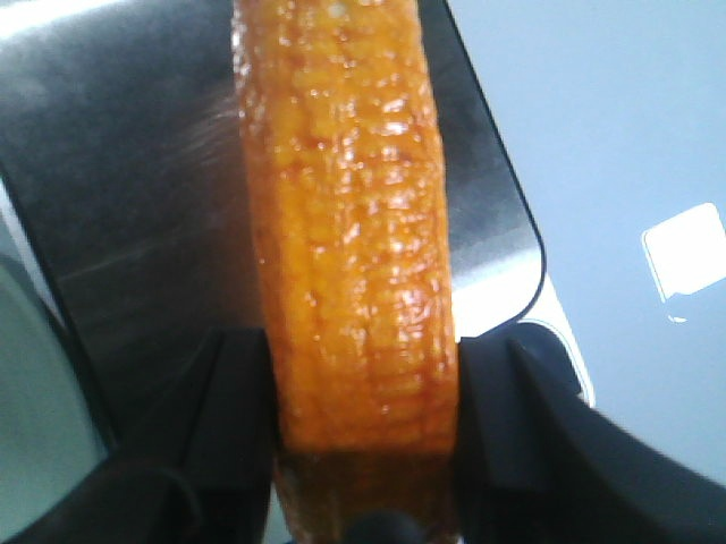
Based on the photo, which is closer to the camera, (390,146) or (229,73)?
(390,146)

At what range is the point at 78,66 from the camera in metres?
0.143

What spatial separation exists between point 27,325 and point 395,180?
0.349 ft

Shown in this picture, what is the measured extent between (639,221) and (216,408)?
0.212 m

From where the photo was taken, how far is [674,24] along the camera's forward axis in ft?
0.843

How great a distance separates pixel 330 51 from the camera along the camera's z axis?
0.093 meters

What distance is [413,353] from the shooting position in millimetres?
94

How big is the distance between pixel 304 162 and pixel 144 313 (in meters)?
0.075

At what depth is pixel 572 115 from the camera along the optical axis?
235 mm

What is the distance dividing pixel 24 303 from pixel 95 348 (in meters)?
0.022

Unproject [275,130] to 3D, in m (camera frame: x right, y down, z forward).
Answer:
(-0.015, -0.020, 0.094)

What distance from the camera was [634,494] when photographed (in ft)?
0.217

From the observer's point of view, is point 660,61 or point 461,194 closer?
point 461,194

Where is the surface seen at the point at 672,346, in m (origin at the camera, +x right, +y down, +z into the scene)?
(0.133, 0.043, 0.242)

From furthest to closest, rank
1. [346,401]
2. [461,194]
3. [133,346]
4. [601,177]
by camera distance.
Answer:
[601,177] > [461,194] > [133,346] > [346,401]

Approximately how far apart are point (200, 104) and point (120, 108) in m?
0.020

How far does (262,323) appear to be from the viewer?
0.152 meters

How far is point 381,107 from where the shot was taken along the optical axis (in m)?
0.095

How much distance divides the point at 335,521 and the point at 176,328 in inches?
2.80

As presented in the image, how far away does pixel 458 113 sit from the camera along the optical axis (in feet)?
0.580

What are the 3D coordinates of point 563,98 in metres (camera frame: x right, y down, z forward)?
(0.083, -0.062, 0.234)

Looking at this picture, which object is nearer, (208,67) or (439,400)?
(439,400)

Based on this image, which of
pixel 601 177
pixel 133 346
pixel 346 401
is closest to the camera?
pixel 346 401
